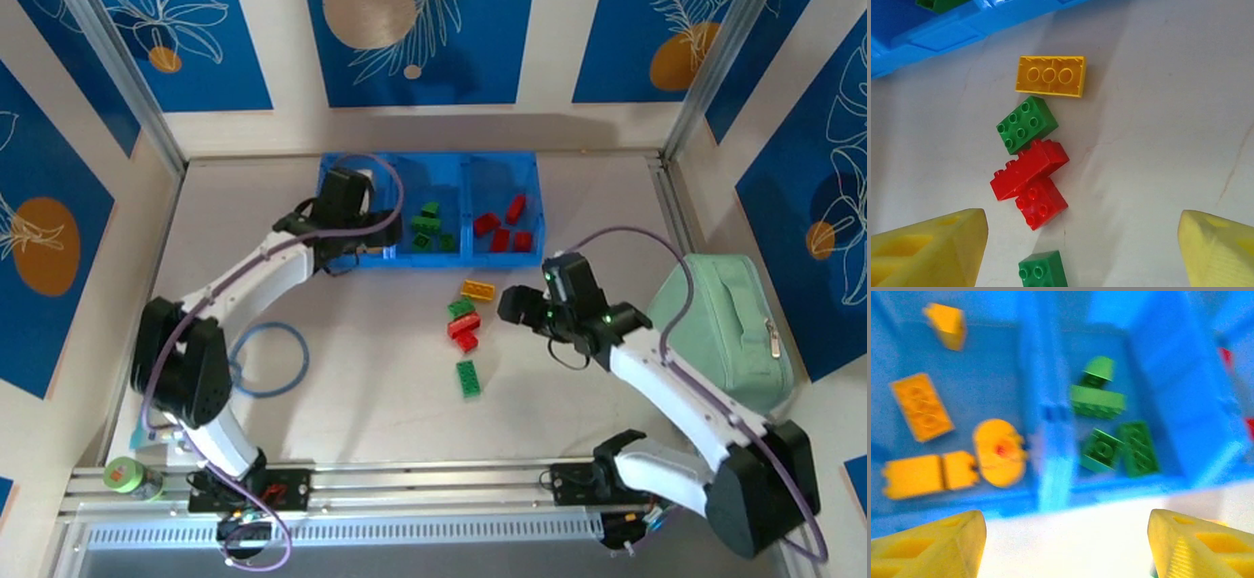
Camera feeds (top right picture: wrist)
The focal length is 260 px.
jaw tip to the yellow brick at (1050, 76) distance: 5.8 inches
